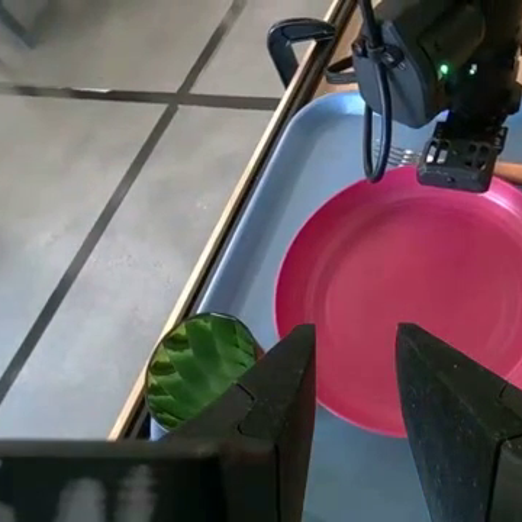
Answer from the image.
By how much should the gripper move forward to bring its tips level with the cup? A rough figure will do.
The cup: 23 cm.
Is the cup left or right of the robot hand?
Going by the photo, left.
Along the gripper frame's vertical axis, how far is the cup from where the gripper points? A rough figure will do.
Approximately 15 cm down.
